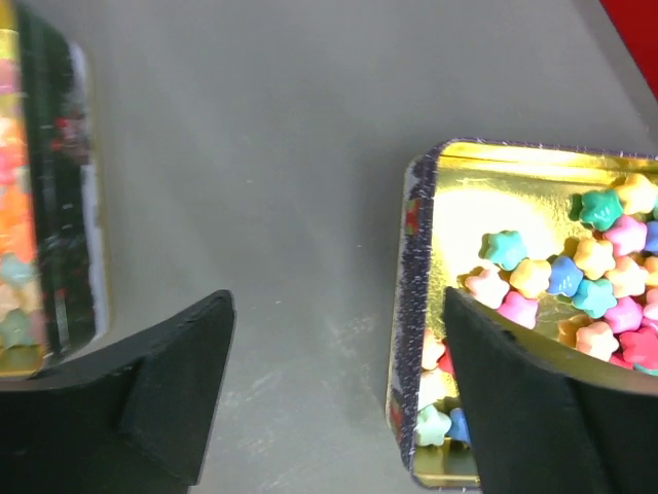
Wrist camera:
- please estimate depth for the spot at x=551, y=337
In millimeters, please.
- about 239 mm
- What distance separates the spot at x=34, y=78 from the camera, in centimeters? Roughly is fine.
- about 18 cm
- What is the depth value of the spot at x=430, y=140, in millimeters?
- about 235 mm
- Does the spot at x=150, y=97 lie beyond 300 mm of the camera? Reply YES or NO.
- NO
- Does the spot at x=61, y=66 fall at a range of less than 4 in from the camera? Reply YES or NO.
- NO
